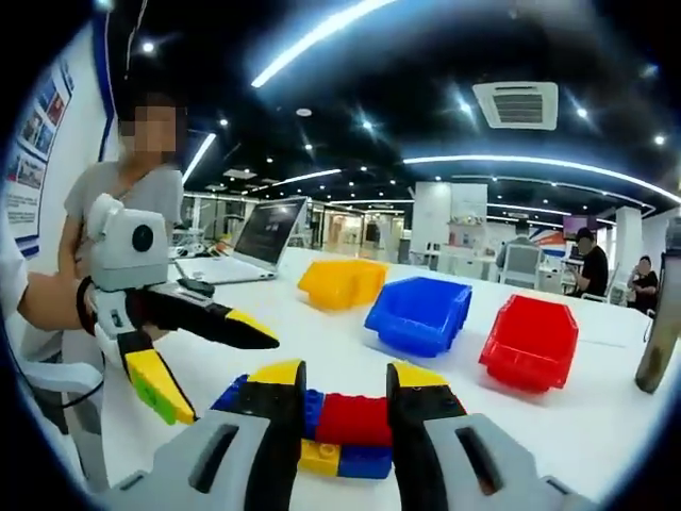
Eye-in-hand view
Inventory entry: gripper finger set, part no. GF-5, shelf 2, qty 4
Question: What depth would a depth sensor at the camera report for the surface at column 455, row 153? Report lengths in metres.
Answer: Roughly 3.35 m from the viewpoint.

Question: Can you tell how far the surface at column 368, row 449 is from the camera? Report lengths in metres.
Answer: Estimated at 0.09 m.

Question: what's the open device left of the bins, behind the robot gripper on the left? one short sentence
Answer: It's an open laptop.

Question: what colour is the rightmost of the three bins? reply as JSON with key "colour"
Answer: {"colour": "red"}

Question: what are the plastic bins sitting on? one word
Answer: Table

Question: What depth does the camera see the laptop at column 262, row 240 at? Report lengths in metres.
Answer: Roughly 0.72 m from the viewpoint.

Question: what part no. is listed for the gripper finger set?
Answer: GF-5

